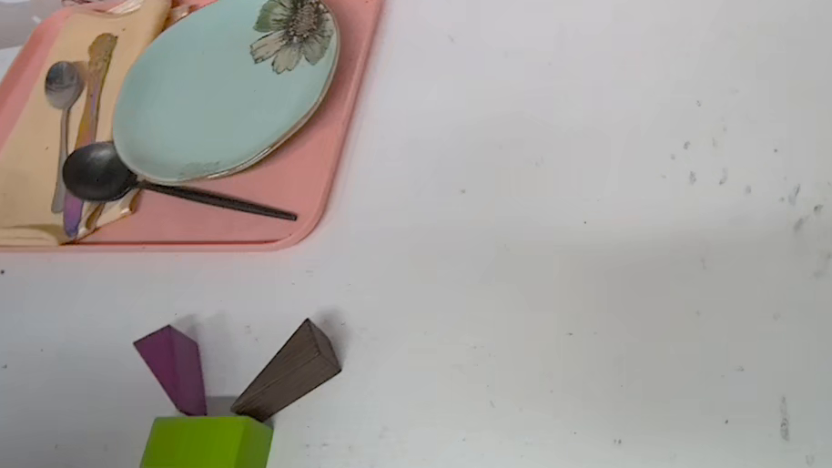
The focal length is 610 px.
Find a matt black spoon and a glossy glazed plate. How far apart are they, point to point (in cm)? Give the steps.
Matt black spoon: pixel (100, 173), depth ≈ 48.0 cm
Glossy glazed plate: pixel (208, 99), depth ≈ 51.0 cm
Gap across the image ≈ 9.4 cm
Depth gap = 51.0 - 48.0 = 3.0 cm
Total distance = sqrt(gap across the image^2 + depth gap^2) = sqrt(9.4^2 + 3.0^2) = 9.9 cm
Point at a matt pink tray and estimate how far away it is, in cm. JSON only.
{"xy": [187, 228], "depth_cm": 45.8}
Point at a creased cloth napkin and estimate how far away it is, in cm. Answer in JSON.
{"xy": [10, 204], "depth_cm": 49.4}
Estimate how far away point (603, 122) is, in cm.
42.3
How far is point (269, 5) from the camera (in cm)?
53.7
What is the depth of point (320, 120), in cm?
47.7
